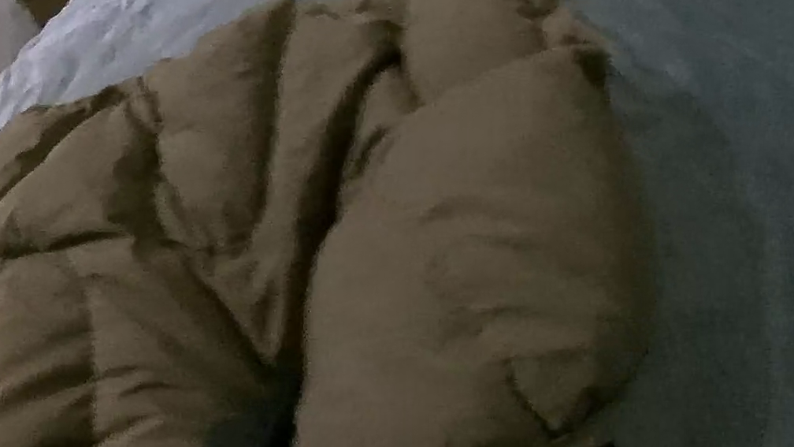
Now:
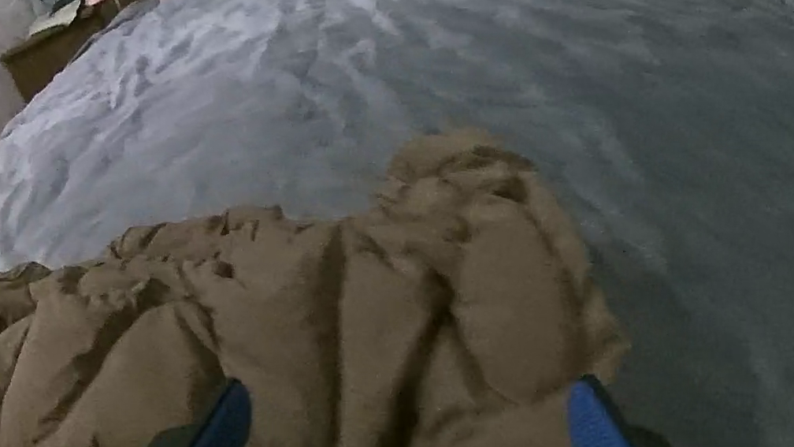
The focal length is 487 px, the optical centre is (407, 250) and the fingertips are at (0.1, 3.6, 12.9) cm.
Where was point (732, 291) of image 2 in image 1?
[775, 118]
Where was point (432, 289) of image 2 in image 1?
[380, 33]
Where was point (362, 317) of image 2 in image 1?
[302, 63]
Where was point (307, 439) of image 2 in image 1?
[231, 201]
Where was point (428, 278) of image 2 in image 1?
[377, 24]
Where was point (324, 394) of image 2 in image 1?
[253, 150]
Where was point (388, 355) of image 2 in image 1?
[324, 92]
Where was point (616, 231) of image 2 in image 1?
[638, 52]
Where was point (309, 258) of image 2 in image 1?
[255, 21]
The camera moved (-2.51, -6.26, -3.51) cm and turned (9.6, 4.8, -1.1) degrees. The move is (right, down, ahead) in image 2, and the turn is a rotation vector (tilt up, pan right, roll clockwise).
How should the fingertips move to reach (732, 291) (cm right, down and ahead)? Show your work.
Match in image 1: (775, 118)
Lens distortion: too large to triangulate
Estimated depth ≈ 27.6 cm
Right of the camera ≈ 22.1 cm
Down from the camera ≈ 2.7 cm
Offset = (right, down, depth) − fingertips = (22.1, 2.7, 27.6) − (0.1, 3.6, 12.9) = (22.0, -0.9, 14.7) cm
Between the fingers? no
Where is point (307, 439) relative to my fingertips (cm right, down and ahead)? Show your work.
Match in image 1: (231, 201)
Lens distortion: too large to triangulate
Estimated depth ≈ 16.0 cm
Right of the camera ≈ -3.5 cm
Down from the camera ≈ 6.6 cm
Offset = (right, down, depth) − fingertips = (-3.5, 6.6, 16.0) − (0.1, 3.6, 12.9) = (-3.6, 3.0, 3.1) cm
Between the fingers? no
